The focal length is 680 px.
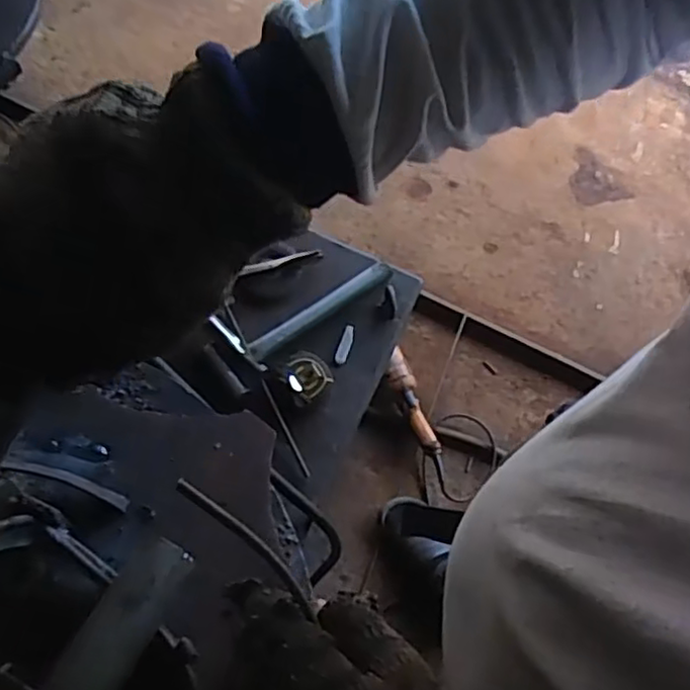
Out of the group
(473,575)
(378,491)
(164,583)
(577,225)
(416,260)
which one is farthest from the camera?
(577,225)

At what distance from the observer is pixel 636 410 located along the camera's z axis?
279 mm

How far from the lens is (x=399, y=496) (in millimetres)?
1253

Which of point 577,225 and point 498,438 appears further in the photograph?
point 577,225

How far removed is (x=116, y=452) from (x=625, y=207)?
62.82 inches

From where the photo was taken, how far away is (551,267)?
1532 mm

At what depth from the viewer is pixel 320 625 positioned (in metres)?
0.315

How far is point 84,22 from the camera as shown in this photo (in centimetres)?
176.8

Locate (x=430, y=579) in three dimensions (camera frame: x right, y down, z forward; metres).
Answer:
(0.149, 0.407, 1.190)

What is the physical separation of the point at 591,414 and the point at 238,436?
0.727 feet

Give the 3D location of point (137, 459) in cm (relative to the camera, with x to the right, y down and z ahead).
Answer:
(-12.8, 7.1, 42.1)

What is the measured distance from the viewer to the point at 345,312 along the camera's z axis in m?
0.809

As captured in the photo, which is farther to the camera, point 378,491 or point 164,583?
point 378,491

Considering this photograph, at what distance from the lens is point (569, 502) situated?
0.273 metres

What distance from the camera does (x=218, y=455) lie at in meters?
0.428

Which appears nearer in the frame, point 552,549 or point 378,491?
point 552,549

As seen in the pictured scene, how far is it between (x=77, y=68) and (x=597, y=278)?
4.420 feet

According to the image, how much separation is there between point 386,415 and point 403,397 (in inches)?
2.12

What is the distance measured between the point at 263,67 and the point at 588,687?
25.3 centimetres

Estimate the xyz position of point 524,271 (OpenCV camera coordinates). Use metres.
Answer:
(0.398, -0.162, 1.516)

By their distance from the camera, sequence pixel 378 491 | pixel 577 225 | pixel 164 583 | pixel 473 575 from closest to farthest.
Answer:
pixel 473 575 → pixel 164 583 → pixel 378 491 → pixel 577 225

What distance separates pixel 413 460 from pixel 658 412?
3.396 ft

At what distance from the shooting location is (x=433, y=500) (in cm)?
126.2
